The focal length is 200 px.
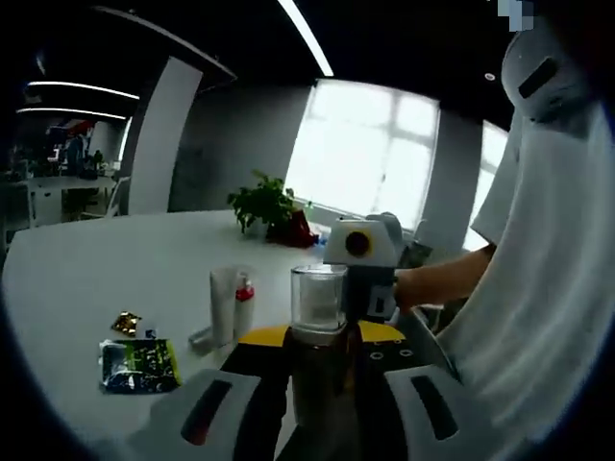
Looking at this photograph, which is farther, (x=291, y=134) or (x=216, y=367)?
(x=291, y=134)

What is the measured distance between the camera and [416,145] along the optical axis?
211.3 cm

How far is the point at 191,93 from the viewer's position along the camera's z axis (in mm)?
2140

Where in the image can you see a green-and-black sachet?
(139, 365)

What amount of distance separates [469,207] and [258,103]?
10.636 feet

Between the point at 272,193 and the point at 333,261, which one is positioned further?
the point at 272,193

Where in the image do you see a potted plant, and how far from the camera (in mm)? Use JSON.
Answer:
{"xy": [264, 206], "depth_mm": 1032}

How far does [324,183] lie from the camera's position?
8.275 ft

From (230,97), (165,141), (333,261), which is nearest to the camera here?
(333,261)

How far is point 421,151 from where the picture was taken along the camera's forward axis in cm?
210.5

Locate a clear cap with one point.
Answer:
(319, 300)

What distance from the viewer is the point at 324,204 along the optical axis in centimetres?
255.8

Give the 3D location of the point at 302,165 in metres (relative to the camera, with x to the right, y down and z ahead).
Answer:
(-0.122, -0.844, 2.562)

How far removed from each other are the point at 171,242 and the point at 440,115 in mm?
2950

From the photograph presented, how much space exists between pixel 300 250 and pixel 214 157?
8.497 ft

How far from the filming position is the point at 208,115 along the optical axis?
2778mm

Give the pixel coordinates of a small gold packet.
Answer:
(126, 323)

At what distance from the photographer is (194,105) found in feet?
9.329

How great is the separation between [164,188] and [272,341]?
3.270 meters

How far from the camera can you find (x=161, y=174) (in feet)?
7.523

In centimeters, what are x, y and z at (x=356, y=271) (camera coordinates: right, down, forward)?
(4.7, 4.2, 20.4)

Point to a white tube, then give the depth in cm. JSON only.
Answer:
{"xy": [223, 305], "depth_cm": 27.8}

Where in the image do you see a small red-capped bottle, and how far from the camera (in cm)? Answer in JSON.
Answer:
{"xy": [245, 303], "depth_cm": 32.5}
